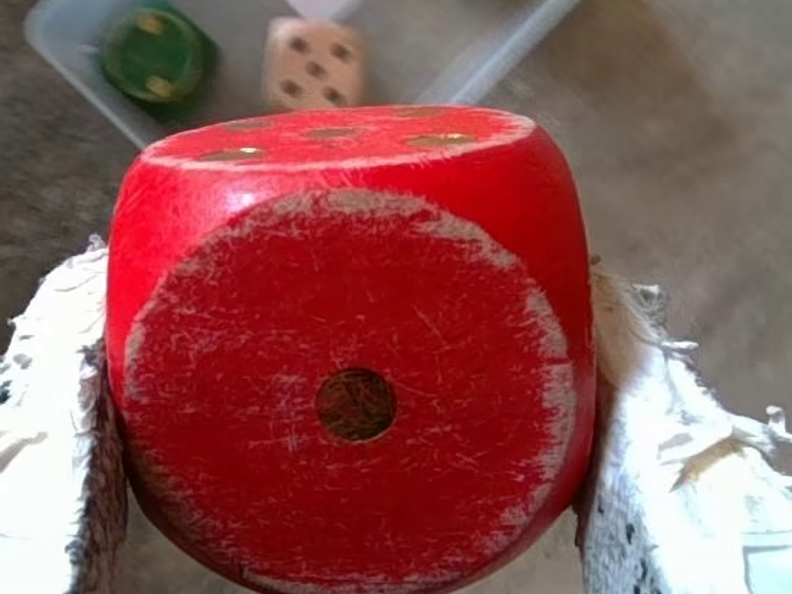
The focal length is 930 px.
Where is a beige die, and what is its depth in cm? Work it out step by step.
Pixel: (314, 64)
Edges: (265, 62), (364, 68)
Size in pixels = sqrt((364 - 265)^2 + (68 - 62)^2) = 99 px
True size ≈ 5.0 cm
Distance = focal length * true size / size in pixels = 930 * 5.0 / 99 = 47.0 cm
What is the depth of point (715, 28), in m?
0.518
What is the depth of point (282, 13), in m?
0.512
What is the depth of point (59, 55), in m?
0.503
